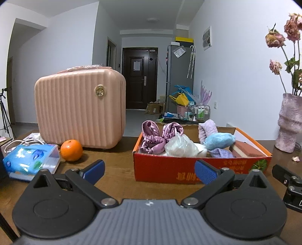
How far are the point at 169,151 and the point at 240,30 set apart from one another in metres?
1.451

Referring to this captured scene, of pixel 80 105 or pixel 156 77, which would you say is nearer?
pixel 80 105

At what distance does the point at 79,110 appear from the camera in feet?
1.195

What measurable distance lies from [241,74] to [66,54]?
2.981 m

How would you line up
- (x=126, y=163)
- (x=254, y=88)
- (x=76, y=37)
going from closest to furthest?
(x=126, y=163) → (x=254, y=88) → (x=76, y=37)

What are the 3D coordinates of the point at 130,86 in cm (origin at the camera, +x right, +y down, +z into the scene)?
(-67.0, -135.8, 461.6)

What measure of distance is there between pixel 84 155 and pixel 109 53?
150.62 inches

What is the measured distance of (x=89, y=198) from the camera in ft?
0.202

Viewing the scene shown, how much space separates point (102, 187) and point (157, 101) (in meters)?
4.420

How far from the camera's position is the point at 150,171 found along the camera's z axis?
10.90 inches

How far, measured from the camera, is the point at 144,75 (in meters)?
4.512

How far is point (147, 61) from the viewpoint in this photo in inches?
171.97

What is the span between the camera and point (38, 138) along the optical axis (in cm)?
40.4

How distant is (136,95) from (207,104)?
307.5cm

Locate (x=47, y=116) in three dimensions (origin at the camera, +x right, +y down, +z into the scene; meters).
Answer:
(-0.330, -0.029, 0.368)

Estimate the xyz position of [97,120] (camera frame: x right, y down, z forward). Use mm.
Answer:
(-146, -15, 374)

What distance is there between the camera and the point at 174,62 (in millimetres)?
2718

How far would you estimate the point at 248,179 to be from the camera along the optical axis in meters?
0.072

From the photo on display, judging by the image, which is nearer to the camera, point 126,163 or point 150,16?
point 126,163

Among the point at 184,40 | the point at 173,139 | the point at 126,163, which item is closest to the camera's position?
the point at 173,139

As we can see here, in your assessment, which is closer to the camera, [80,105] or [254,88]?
[80,105]

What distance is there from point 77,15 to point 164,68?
10.492 feet

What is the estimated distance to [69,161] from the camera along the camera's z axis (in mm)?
329
